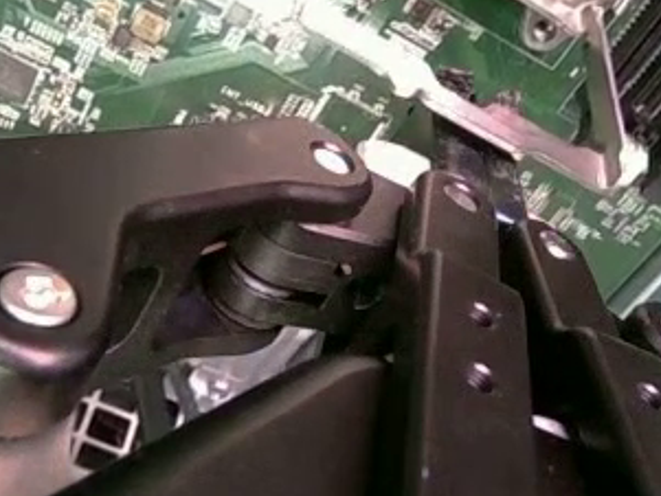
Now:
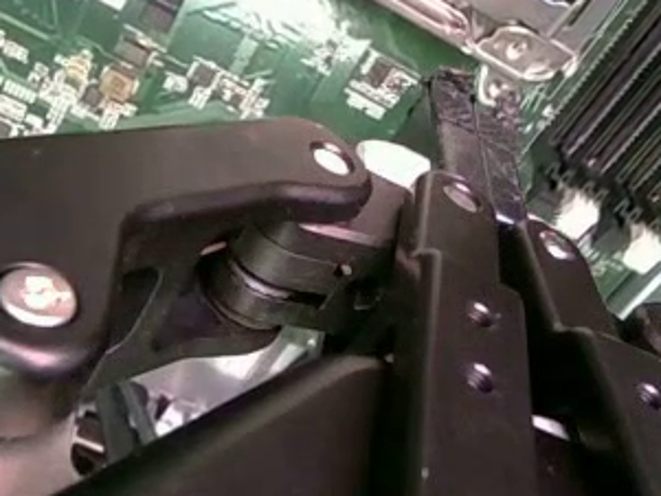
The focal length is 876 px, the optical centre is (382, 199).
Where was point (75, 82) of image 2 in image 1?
[105, 22]
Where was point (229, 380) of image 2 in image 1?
hidden
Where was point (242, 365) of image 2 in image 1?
hidden
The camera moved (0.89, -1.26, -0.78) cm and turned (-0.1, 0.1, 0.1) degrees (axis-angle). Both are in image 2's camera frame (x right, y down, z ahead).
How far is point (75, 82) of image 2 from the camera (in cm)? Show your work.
Same point in image 1: (105, 22)
Lens distortion: small
With the camera's turn undone = (105, 22) rotated by (0.1, -0.1, -0.1) degrees = (103, 21)
Disparity in y = 21 - 82 = -61 px
Pixels from centre = 21 - 199 = -178 px
Depth = (focal length · move down - pixels from centre · move ahead) / disparity = (876 · (-1.26) - (-178) · (-0.78)) / (-61) = (-1103.76 - 138.84) / (-61) = -1242.6 / (-61) = 20.4 cm
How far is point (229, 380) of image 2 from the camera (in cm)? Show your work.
Same point in image 1: hidden, so can't triangulate
Estimated depth ≈ 27.6 cm
